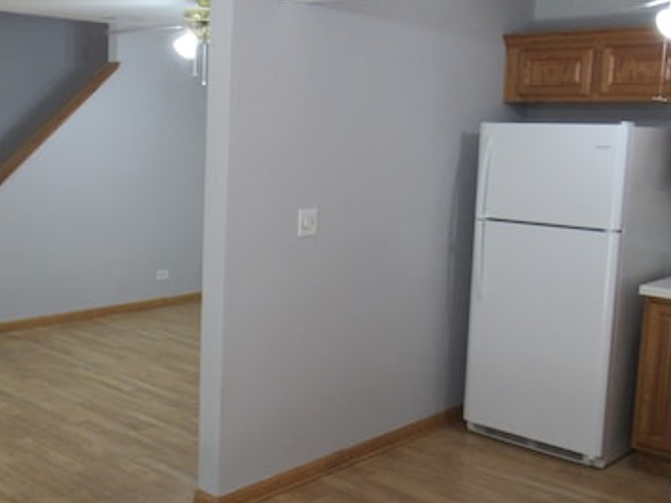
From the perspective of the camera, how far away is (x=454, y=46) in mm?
4506

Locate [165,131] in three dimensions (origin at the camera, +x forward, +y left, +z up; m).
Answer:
(7.03, 1.48, 1.05)

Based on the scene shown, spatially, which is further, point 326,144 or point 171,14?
point 171,14

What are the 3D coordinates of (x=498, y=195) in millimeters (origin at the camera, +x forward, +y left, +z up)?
(4440, -845, 294)

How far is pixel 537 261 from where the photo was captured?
434cm

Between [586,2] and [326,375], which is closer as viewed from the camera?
[326,375]

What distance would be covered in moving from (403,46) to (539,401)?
1.95 metres

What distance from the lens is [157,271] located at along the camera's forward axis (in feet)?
23.6

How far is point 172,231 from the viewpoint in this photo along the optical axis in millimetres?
7272

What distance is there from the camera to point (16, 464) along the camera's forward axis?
383 cm

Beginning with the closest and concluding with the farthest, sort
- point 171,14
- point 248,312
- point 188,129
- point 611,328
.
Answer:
point 248,312 → point 611,328 → point 171,14 → point 188,129

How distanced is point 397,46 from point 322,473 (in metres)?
2.10

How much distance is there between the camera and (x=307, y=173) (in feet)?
11.9

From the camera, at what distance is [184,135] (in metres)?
7.19

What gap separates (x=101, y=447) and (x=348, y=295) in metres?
1.50

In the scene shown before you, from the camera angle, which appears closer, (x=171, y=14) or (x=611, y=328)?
(x=611, y=328)

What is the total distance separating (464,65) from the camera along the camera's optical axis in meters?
4.61

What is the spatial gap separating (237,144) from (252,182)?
0.18 meters

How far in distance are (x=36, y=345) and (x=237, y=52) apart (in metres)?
3.54

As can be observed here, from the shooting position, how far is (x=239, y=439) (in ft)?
11.4

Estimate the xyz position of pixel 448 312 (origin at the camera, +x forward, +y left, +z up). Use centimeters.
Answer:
(474, -63, -35)

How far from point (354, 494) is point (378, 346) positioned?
782 mm

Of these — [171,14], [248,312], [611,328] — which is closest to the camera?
[248,312]
